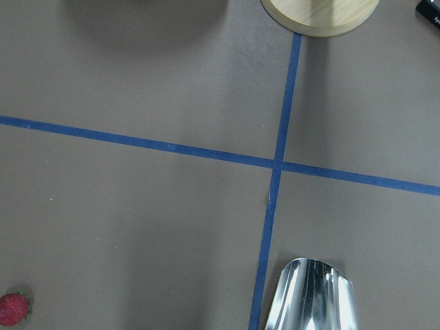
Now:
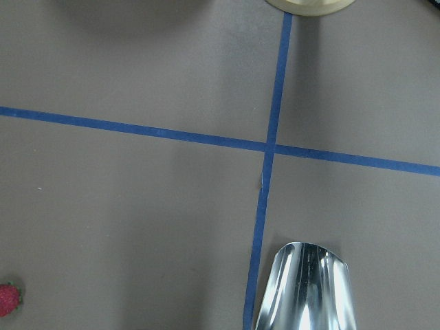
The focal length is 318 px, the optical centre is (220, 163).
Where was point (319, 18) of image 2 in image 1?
[327, 39]
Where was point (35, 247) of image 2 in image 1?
[45, 257]
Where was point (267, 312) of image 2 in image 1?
[272, 327]
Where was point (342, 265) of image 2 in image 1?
[347, 282]
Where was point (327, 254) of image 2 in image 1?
[332, 270]
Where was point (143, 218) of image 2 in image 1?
[152, 231]
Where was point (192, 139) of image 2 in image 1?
[201, 155]
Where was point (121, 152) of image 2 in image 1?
[132, 166]
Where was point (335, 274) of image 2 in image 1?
[340, 291]
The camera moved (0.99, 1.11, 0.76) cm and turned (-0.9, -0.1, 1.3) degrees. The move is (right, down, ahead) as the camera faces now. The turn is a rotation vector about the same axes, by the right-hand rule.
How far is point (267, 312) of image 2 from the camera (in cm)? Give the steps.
Match in image 1: (272, 327)
Lens distortion: small
Without the rotation = (272, 327) rotated by (0.9, 0.1, -1.3) degrees = (276, 320)
Parallax in x = 276 - 267 = 9 px, too small to triangulate
Depth by eye ≈ 30.8 cm
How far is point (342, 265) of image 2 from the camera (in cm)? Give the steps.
Match in image 1: (347, 282)
Lens distortion: small
Without the rotation = (347, 282) rotated by (0.9, 0.1, -1.3) degrees = (350, 274)
Parallax in y = 274 - 265 = 9 px, too small to triangulate
Depth by eye ≈ 31.9 cm
